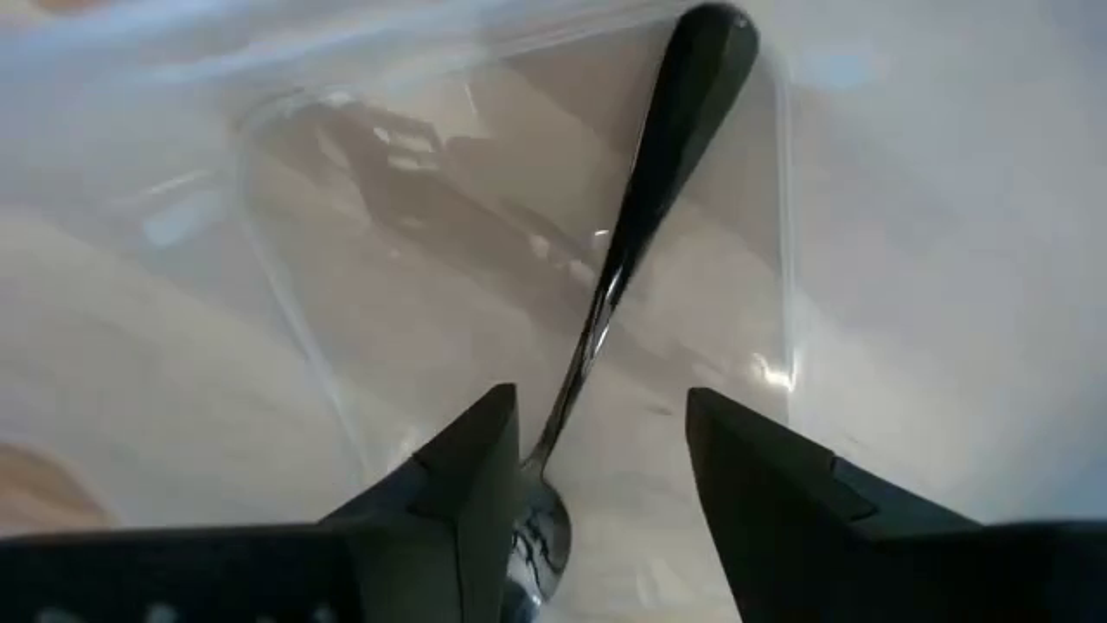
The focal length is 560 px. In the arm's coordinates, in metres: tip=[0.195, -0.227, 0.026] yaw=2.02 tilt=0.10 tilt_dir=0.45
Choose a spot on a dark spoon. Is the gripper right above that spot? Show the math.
Dark spoon: at (632, 225)
Spot straight below the gripper: (606, 317)
Gap right in the image ≈ 0.004 m
Gap up in the image ≈ 0.025 m
Image right, in the arm's axes = (cos(yaw), sin(yaw)) = (cos(2.02), sin(2.02)) = (-0.434, 0.901)
Image up, in the arm's axes = (-sin(yaw), cos(yaw)) = (-0.901, -0.434)
Move = gap right · image right + gap up · image up = 0.004 · (-0.434, 0.901) + 0.025 · (-0.901, -0.434) = (-0.024, -0.007) m
Target = tip + move = (0.195, -0.227) + (-0.024, -0.007) = (0.171, -0.234) m
Length of the move = √((-0.024)² + (-0.007)²) = 0.025 m
Lined up (within 0.02 m)? 0.025 ≥ 0.02, so no
